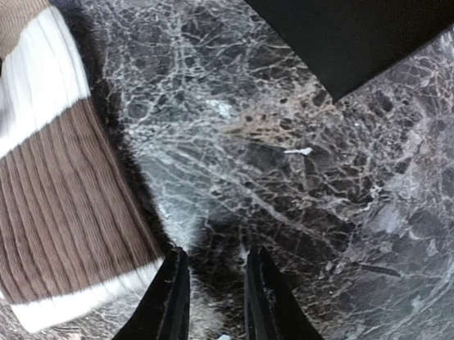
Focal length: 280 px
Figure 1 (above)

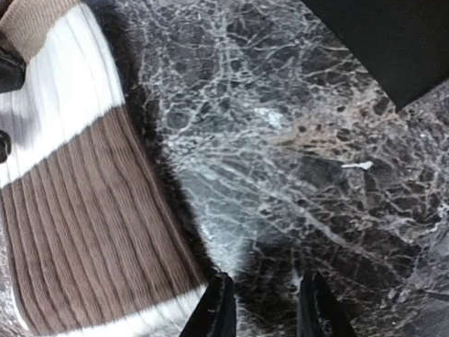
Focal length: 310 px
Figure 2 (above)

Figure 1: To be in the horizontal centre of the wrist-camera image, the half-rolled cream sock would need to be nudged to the right.
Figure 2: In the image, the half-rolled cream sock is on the left.
